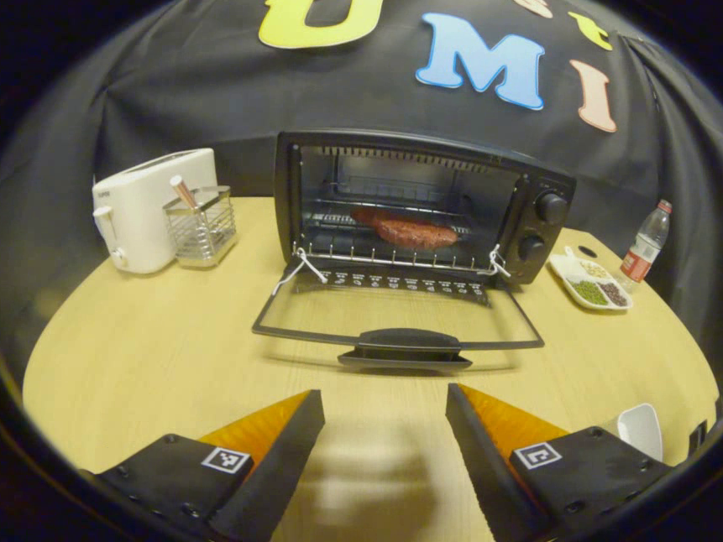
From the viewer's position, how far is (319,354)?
0.254m

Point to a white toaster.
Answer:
[146, 204]

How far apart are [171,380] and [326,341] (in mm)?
177

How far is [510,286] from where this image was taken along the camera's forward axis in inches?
14.28

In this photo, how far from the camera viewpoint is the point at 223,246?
38.6cm

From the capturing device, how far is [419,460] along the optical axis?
0.158 meters

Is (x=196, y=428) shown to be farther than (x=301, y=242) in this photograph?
No

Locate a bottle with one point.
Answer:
(646,242)

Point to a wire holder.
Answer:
(201, 226)

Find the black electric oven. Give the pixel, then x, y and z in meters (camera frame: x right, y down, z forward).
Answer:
(545, 195), at (0.218, -0.104, 0.253)

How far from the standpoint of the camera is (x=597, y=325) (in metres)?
0.281

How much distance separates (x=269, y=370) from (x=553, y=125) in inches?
33.82

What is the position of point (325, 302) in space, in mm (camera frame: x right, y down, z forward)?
(-44, 43, 323)

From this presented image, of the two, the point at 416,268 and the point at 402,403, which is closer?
the point at 402,403

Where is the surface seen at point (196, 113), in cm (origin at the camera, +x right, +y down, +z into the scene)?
(-42.4, -44.8, 46.4)

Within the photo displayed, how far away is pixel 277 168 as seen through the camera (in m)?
0.268

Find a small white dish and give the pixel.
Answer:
[641, 426]

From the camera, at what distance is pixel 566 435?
0.191 ft

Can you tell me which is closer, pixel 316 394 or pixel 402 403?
pixel 316 394

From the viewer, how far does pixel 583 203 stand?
1.904 ft

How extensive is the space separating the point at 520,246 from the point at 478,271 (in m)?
0.073

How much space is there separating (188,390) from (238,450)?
0.179 m
